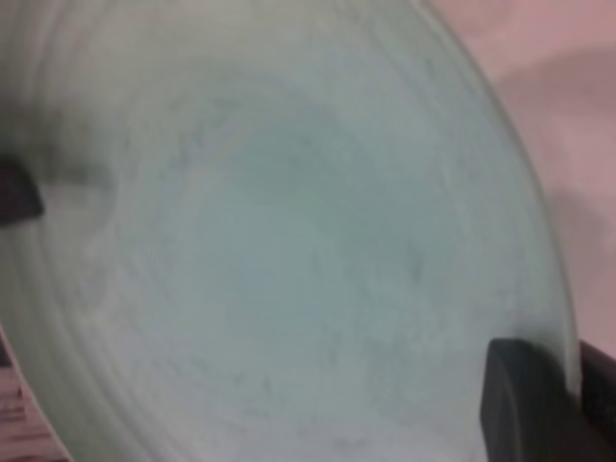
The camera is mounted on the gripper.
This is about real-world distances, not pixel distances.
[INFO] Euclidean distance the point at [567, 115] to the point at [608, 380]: 163 mm
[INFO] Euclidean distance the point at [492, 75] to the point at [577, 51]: 39 mm
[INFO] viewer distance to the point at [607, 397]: 108 mm
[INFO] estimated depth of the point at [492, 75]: 270 mm
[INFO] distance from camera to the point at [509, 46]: 265 mm
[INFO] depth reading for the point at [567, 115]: 241 mm
